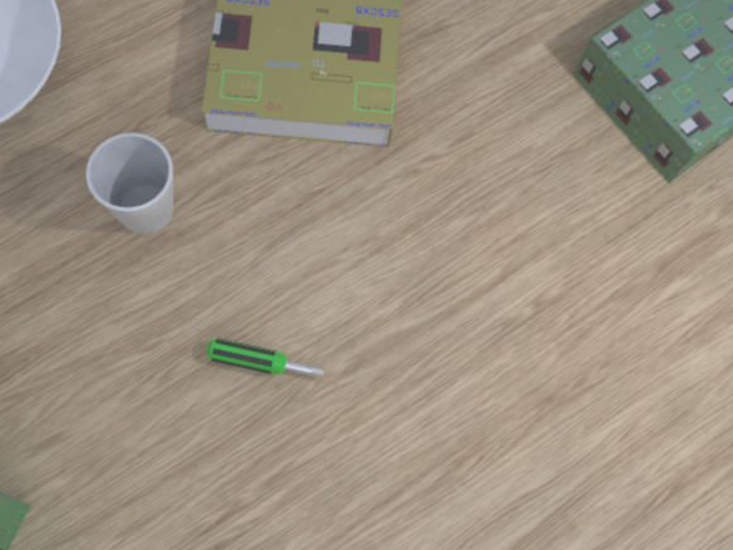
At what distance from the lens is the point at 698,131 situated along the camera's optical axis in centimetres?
78.0

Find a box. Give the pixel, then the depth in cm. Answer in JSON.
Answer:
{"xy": [704, 61], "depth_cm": 80.2}

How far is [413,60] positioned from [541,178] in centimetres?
16.2

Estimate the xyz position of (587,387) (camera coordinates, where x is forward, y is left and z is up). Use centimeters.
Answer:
(77.1, -18.3, -9.3)

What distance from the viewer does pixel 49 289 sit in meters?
0.77

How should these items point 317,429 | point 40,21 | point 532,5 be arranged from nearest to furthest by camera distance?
point 317,429 < point 40,21 < point 532,5

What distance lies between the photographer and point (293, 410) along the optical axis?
2.458 ft

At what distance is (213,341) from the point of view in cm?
74.6

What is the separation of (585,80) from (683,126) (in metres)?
0.11

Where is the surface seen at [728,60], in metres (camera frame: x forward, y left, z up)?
(0.804, -0.314, 0.186)

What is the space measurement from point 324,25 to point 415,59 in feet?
0.30

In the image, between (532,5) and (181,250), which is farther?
(532,5)

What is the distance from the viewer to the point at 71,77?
830mm

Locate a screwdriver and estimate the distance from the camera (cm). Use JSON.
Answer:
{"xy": [256, 358], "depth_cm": 74.2}

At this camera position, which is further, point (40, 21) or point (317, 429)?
point (40, 21)

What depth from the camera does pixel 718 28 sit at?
0.81 meters

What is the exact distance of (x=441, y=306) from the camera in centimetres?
78.5

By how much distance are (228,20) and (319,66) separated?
0.302 ft

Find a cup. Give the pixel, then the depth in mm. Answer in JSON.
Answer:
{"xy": [134, 181], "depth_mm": 788}

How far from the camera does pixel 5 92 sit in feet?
2.68
